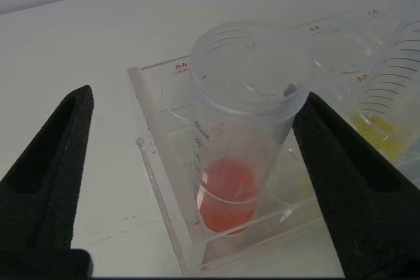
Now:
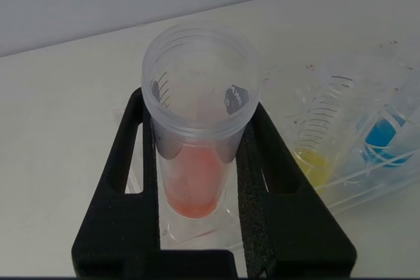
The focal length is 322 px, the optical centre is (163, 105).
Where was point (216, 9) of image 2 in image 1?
out of view
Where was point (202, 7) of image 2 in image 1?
out of view
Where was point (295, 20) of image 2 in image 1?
out of view
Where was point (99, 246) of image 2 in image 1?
on the gripper
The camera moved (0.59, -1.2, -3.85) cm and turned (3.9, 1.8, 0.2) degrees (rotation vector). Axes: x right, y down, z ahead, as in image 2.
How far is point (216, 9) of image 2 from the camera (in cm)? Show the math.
Same point in image 1: out of view, so can't triangulate
Depth by eye ≈ 38.4 cm
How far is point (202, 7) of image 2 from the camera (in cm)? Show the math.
Same point in image 1: out of view, so can't triangulate
Depth by eye ≈ 38.1 cm
